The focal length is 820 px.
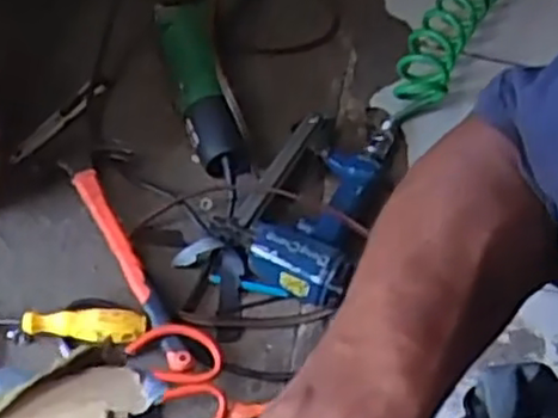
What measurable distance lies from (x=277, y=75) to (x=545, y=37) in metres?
0.348

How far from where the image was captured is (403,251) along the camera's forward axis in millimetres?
350

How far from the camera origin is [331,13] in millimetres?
989

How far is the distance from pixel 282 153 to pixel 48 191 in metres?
0.244

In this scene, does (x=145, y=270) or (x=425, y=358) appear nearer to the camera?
(x=425, y=358)

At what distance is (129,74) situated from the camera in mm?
884

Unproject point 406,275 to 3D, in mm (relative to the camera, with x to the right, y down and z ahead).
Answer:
(52, 27, 340)

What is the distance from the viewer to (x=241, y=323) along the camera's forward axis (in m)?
0.761

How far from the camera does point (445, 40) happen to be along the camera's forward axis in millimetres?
949

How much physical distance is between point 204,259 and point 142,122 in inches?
6.80

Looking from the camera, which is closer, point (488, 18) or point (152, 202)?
point (152, 202)

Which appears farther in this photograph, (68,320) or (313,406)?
(68,320)

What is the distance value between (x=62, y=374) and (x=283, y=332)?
0.415m

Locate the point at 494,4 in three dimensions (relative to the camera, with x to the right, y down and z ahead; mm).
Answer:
(266, -254, 1022)

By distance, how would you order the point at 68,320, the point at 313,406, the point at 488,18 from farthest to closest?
the point at 488,18 → the point at 68,320 → the point at 313,406

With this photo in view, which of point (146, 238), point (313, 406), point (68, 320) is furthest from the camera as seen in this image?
point (146, 238)

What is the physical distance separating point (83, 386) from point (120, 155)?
1.572 ft

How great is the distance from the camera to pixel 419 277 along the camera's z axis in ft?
1.111

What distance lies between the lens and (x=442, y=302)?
328mm

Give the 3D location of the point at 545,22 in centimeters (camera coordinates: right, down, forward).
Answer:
(33.2, -23.4, 103.7)

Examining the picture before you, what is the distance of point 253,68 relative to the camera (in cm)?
92.4

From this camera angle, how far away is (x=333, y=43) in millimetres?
985

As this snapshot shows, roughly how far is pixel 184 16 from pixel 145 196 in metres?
0.210
